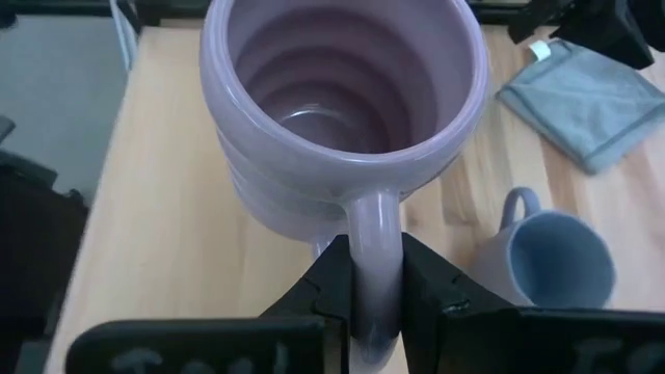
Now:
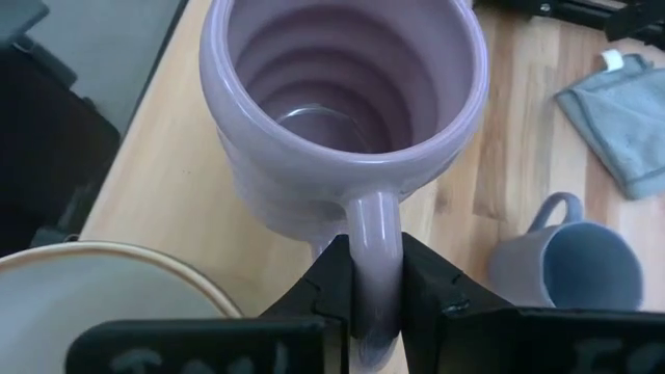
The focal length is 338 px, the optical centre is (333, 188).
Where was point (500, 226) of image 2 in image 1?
[474, 231]
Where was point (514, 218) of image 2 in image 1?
[486, 221]
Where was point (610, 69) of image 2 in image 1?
[540, 58]
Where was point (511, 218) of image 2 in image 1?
[484, 221]
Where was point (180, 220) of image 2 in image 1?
[147, 311]
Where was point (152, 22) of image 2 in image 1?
[121, 105]
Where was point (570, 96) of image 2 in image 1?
[510, 91]
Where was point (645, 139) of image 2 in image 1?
[589, 115]
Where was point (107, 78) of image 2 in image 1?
[88, 167]
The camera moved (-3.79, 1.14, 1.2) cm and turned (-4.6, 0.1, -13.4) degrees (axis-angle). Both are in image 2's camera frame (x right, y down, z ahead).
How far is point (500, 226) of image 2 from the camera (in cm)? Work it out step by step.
Match in image 1: (474, 231)
Lens distortion: small
With the camera's turn undone = (474, 231) rotated by (4.6, -0.1, 13.4) degrees = (461, 235)
Shift in x = 461 - 500 = -39 px
Pixels from centre = 461 - 333 = 128 px
Depth = (focal length · move right - pixels from centre · move ahead) / shift = (338 · (-3.79) - 128 · 1.2) / (-39) = (-1281.02 - 153.6) / (-39) = -1434.62 / (-39) = 36.8 cm
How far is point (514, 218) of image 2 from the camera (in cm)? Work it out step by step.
Match in image 1: (486, 221)
Lens distortion: small
With the camera's turn undone = (486, 221) rotated by (4.6, -0.1, 13.4) degrees = (475, 228)
Shift in x = 475 - 514 = -39 px
Pixels from centre = 475 - 333 = 142 px
Depth = (focal length · move right - pixels from centre · move ahead) / shift = (338 · (-3.79) - 142 · 1.2) / (-39) = (-1281.02 - 170.4) / (-39) = -1451.42 / (-39) = 37.2 cm
